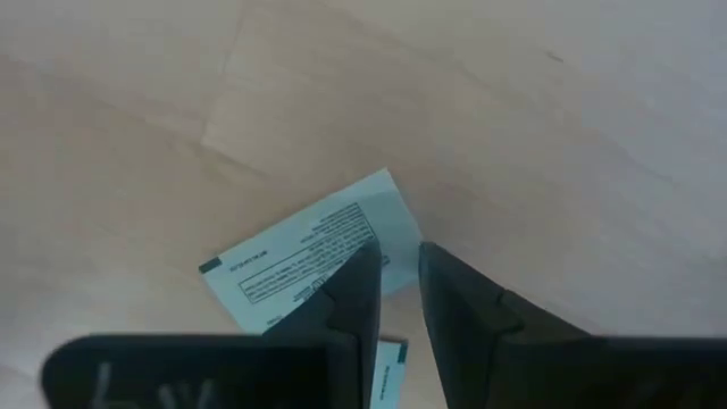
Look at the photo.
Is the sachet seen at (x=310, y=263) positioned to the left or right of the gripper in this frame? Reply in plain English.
To grasp the sachet seen at (x=310, y=263), the jaws have to slide left.
